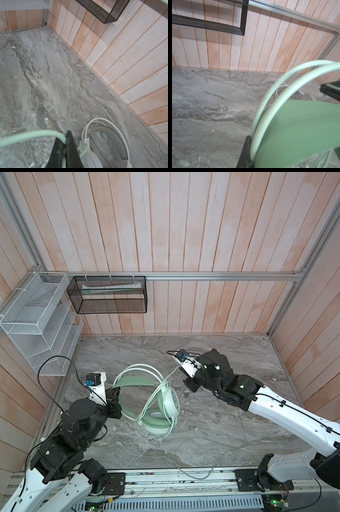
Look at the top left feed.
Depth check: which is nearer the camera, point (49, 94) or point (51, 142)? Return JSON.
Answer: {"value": "point (51, 142)"}
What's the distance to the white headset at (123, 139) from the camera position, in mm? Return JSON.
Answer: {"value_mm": 411}
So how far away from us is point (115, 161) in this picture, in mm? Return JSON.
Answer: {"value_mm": 395}
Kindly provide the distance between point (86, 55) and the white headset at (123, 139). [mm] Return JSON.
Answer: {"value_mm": 450}
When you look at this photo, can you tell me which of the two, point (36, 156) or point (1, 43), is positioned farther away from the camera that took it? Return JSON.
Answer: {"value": "point (1, 43)"}
